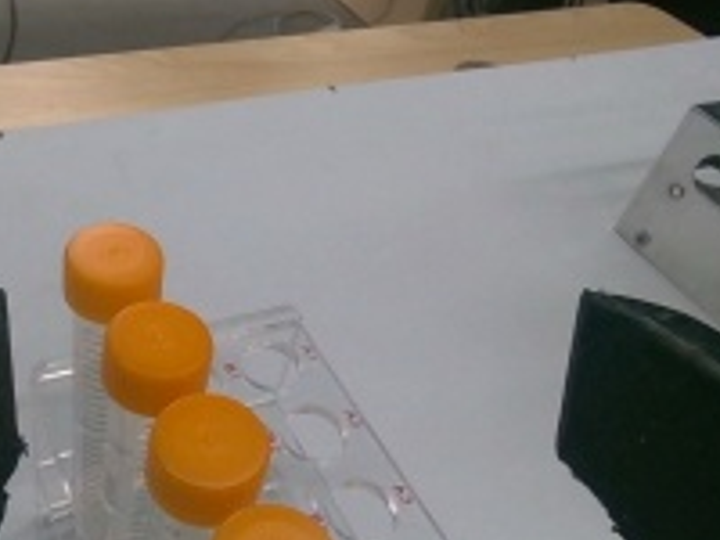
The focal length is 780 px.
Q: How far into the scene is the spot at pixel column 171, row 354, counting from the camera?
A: 0.139 metres
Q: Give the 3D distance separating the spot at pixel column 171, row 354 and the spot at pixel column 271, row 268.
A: 0.210 metres
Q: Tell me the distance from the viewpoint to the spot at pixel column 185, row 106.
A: 0.430 metres
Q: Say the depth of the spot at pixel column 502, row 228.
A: 0.415 metres
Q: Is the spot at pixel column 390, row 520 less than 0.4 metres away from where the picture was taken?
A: yep
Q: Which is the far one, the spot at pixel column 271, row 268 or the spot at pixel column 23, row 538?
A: the spot at pixel column 271, row 268
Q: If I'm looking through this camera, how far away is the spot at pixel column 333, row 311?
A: 0.339 metres
